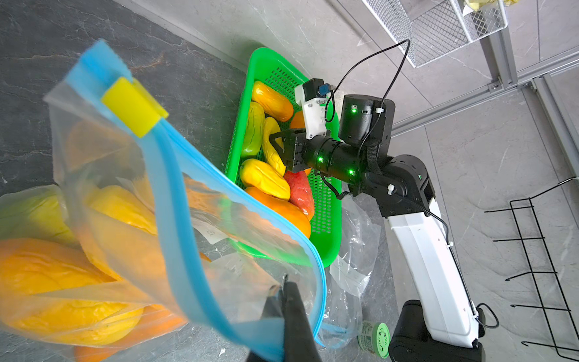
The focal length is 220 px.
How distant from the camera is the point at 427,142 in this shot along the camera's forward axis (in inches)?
32.15

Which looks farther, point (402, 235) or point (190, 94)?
point (190, 94)

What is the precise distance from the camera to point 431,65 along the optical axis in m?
0.59

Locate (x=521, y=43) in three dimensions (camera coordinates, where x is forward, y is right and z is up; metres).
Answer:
(0.535, 0.553, 0.308)

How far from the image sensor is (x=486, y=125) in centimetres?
69.9

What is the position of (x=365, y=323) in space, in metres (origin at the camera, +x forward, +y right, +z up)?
(0.592, 0.195, -0.342)

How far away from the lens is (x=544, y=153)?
60.4 cm

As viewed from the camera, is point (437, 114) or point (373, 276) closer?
point (373, 276)

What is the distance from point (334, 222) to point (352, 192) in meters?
0.15

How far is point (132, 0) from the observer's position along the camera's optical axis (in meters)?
0.37

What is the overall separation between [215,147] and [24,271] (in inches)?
11.24

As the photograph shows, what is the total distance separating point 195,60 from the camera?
42.5 centimetres

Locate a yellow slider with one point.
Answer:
(134, 106)

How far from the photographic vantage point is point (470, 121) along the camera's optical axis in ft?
2.39

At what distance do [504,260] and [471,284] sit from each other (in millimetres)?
108

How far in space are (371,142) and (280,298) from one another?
26.0cm

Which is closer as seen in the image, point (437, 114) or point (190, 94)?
point (190, 94)

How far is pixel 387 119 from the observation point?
298mm
